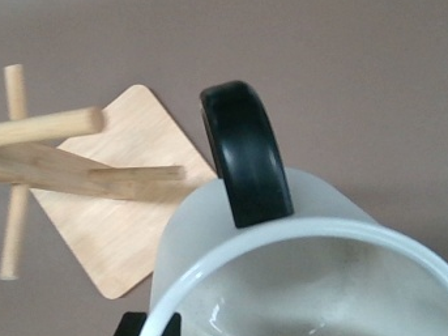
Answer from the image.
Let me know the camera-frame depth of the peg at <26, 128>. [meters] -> about 0.190 m
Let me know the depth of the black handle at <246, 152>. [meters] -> about 0.126 m
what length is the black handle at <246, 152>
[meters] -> about 0.038 m
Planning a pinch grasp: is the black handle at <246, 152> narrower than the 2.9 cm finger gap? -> yes
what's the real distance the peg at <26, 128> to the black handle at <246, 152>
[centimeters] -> about 9.8 cm
